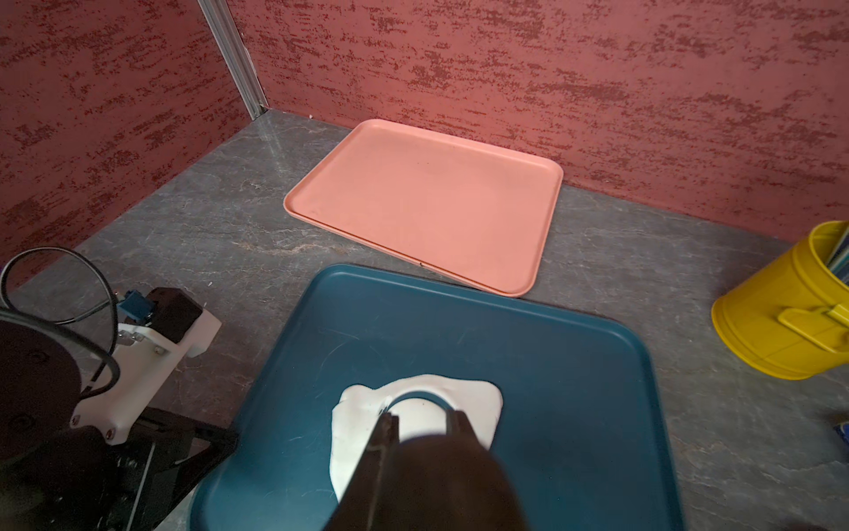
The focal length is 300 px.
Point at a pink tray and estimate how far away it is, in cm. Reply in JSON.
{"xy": [449, 202], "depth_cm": 45.5}
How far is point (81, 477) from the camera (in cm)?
16.2
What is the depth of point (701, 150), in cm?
38.8
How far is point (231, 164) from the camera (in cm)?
53.8
